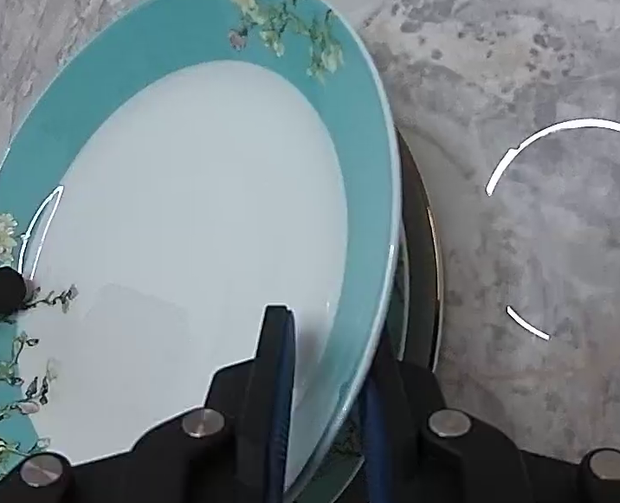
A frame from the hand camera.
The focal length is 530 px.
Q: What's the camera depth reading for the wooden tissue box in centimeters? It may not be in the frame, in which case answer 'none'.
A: none
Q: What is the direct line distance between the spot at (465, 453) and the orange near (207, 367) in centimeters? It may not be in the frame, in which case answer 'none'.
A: none
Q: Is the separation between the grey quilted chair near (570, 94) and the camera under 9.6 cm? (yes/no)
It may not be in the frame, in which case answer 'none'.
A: none
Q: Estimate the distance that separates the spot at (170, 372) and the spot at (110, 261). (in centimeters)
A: 6
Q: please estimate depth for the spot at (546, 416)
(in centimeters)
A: 12
